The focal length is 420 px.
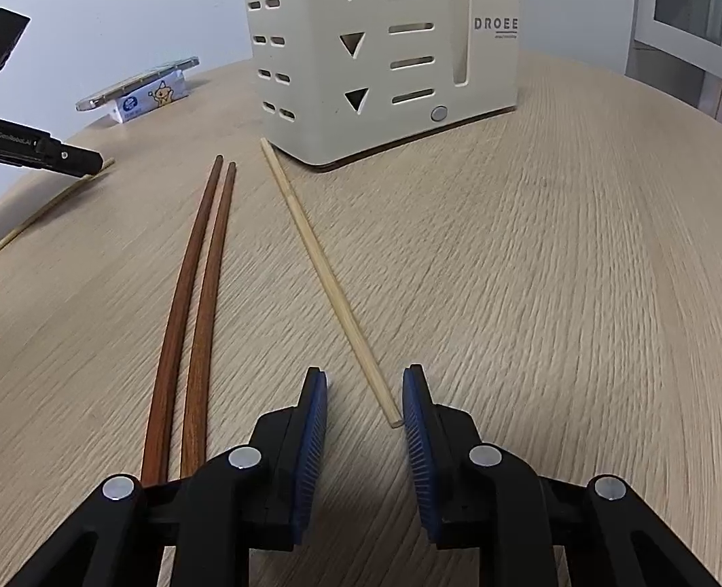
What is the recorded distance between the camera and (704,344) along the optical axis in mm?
135

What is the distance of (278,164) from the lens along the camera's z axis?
267mm

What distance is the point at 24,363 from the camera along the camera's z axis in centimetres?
14.9

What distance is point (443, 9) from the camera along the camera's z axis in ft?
0.722

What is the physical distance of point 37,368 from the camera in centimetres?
14.7

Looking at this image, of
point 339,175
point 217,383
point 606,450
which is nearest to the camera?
point 606,450

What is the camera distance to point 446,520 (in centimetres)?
6.8

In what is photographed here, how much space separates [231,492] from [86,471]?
0.088 meters

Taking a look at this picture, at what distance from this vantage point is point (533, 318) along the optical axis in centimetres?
15.6

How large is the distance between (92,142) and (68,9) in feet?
1.684

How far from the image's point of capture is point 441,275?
178 millimetres

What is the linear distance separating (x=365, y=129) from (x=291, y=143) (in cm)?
4.8

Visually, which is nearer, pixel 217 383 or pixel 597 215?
pixel 217 383

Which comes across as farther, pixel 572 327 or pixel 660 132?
pixel 660 132

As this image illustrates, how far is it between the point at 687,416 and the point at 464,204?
15.4 cm

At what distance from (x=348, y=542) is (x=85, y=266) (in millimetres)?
203

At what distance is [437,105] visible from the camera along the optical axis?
0.266 metres

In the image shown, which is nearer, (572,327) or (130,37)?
(572,327)

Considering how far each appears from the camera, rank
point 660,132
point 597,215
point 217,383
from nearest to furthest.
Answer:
point 217,383 → point 597,215 → point 660,132

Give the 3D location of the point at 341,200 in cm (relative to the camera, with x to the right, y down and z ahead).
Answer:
(-1.1, -5.2, 22.8)

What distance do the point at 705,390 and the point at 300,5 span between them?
0.257m

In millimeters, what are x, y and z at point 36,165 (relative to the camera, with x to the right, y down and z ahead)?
(-230, -88, 218)

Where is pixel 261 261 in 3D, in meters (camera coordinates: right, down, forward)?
(-0.047, -0.015, 0.193)
